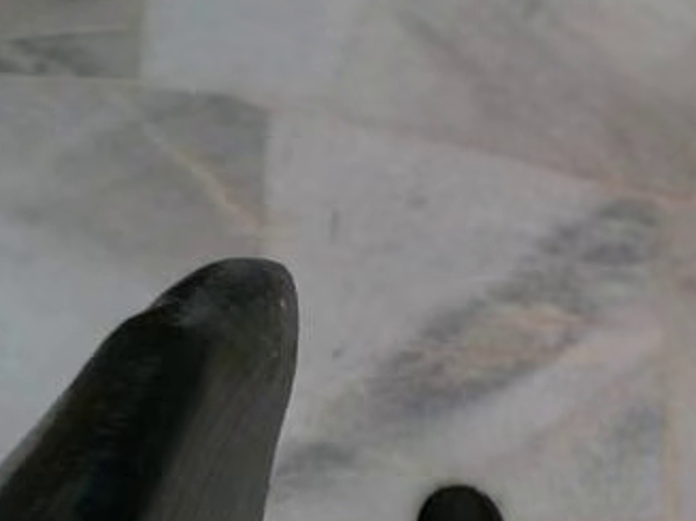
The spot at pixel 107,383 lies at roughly 0.069 meters from the camera.
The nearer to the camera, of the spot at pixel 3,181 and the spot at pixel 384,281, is the spot at pixel 384,281.
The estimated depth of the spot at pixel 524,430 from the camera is 0.662 meters.
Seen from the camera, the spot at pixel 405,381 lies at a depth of 0.692 meters.
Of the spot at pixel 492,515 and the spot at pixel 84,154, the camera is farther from the spot at pixel 84,154.
